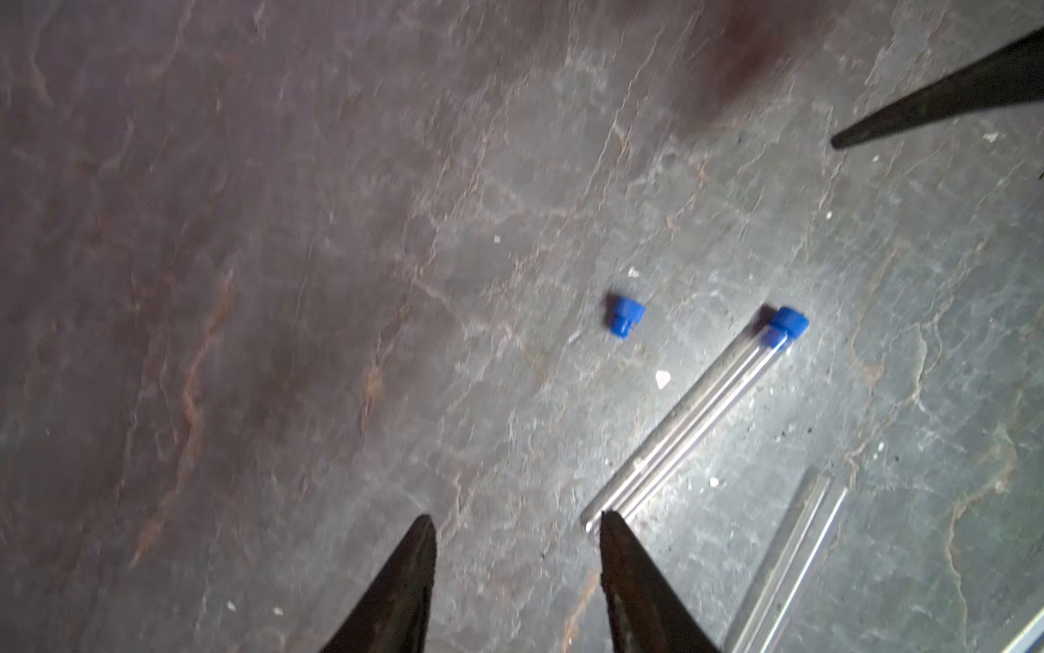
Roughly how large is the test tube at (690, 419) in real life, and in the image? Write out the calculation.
Real span ≈ 16.3 cm
Opposite edges: (587, 532), (793, 309)
Span in the image = √((793 - 587)² + (532 - 309)²) = 304 px
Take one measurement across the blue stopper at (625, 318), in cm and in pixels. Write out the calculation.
Real span ≈ 2.1 cm
Opposite edges: (619, 336), (632, 300)
Span in the image = √((632 - 619)² + (336 - 300)²) = 38 px
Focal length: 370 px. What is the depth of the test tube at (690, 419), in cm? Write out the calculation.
Depth = focal length · real span / span in the image = 370 · 16.3 / 304 = 19.8 cm
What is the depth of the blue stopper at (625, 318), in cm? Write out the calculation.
Depth = focal length · real span / span in the image = 370 · 2.1 / 38 = 20.4 cm
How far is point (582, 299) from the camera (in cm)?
21.3
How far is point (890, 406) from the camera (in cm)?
20.9
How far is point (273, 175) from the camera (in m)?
0.216
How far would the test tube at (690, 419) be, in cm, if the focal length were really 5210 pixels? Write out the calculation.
Depth = focal length · real span / span in the image = 5210 · 16.3 / 304 = 279.4 cm
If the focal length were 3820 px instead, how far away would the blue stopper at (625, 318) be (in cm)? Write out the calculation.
Depth = focal length · real span / span in the image = 3820 · 2.1 / 38 = 211.1 cm
